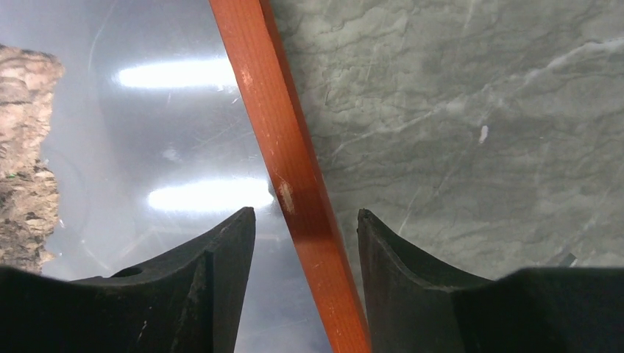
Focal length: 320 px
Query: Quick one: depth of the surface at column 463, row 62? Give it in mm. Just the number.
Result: 147
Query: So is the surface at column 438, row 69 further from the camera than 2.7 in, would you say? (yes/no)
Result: yes
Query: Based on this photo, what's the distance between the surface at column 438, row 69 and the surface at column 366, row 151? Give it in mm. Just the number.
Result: 52
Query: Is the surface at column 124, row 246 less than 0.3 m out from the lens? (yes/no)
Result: yes
